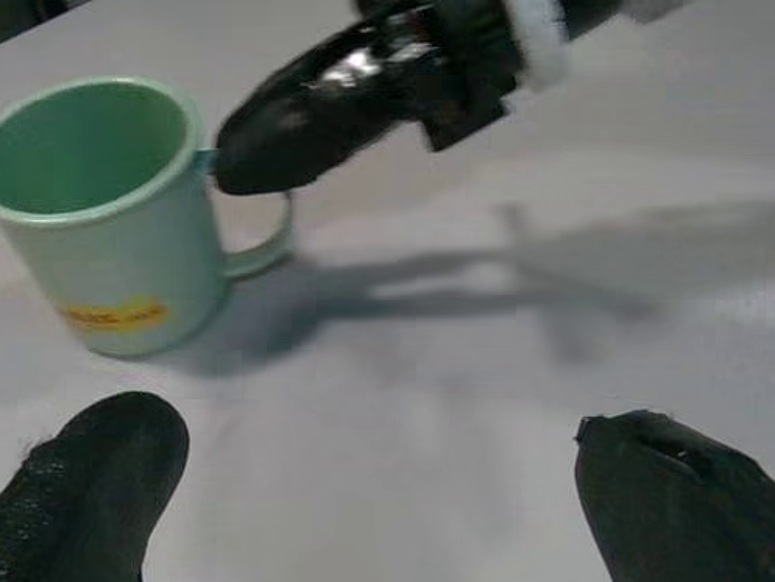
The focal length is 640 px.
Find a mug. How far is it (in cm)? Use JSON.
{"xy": [106, 211], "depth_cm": 21.5}
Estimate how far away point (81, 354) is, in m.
0.28
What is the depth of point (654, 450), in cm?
8.1
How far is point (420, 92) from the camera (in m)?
0.18
